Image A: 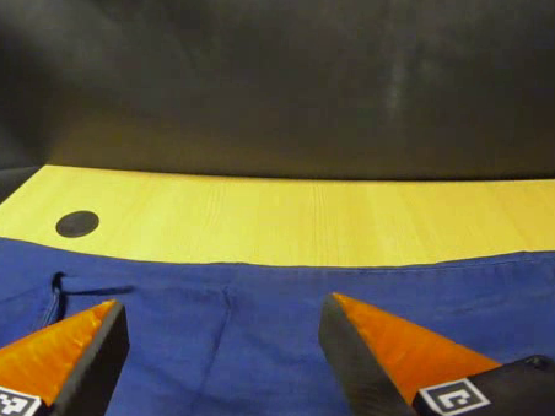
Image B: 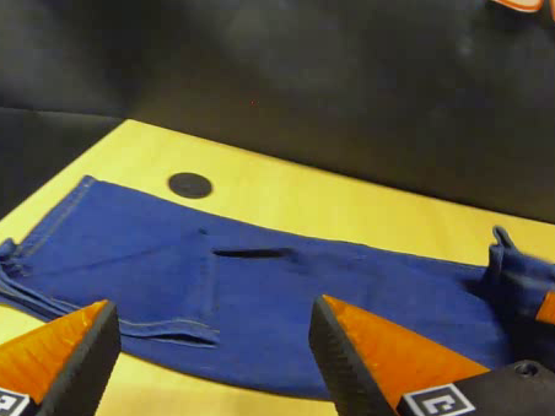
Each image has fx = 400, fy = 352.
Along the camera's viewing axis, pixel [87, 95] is 49.1 cm out.
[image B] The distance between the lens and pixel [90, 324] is 12.7 cm.
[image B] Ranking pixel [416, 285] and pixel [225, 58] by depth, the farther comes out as pixel [225, 58].
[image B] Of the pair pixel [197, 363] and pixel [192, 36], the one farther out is pixel [192, 36].
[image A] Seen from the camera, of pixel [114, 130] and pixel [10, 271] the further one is pixel [114, 130].
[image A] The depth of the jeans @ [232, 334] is 32.9 cm.
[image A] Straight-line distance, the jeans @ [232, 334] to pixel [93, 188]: 31.0 cm.
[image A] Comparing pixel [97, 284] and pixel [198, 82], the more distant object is pixel [198, 82].
